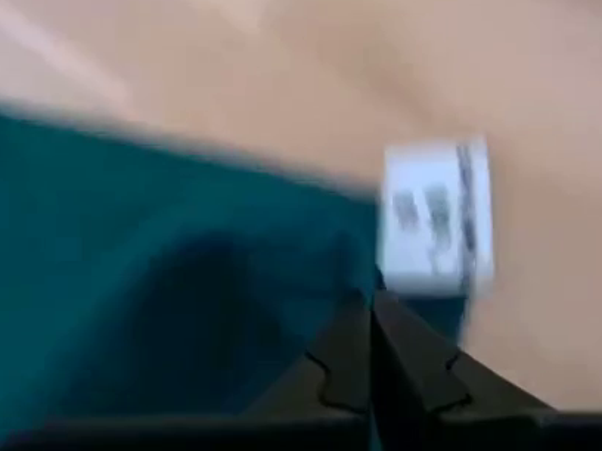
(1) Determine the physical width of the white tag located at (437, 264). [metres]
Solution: 0.037 m.
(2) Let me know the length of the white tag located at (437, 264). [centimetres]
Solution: 5.5 cm.
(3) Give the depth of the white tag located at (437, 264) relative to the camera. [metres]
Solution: 0.159 m.
